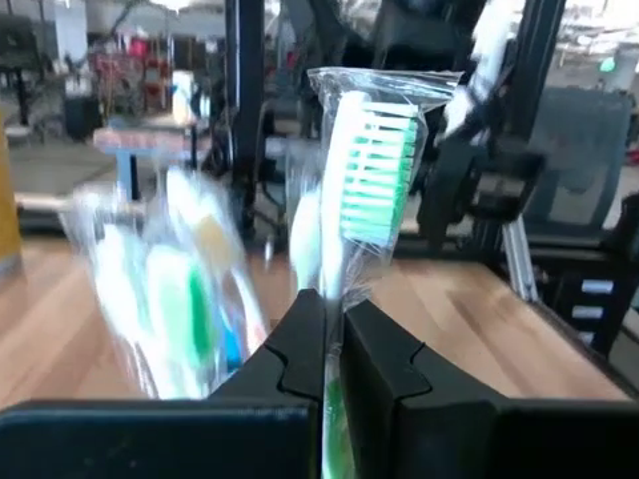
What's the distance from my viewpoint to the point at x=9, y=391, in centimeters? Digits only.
30.7
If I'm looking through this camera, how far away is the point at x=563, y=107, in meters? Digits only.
2.028
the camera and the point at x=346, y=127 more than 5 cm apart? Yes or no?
Yes
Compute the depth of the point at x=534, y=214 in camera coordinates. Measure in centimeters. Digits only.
222.3
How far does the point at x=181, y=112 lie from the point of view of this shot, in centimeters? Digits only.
192.6
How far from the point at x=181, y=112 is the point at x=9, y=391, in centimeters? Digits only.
180.6
